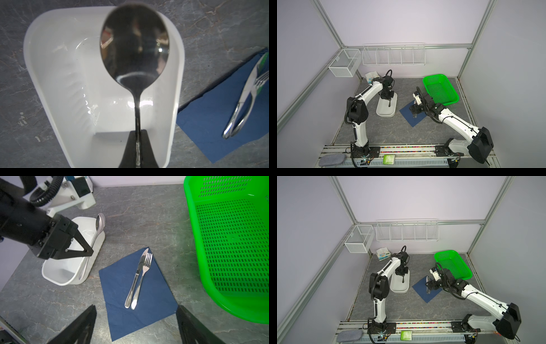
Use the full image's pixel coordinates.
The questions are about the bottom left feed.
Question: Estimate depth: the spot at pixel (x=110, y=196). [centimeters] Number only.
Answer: 44.1

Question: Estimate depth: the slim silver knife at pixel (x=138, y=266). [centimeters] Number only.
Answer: 29.4

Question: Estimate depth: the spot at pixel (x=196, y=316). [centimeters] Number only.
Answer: 21.9

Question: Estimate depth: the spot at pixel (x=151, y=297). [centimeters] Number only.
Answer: 25.7

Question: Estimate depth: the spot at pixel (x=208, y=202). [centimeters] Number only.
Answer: 29.7

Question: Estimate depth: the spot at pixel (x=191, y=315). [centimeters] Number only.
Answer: 7.7

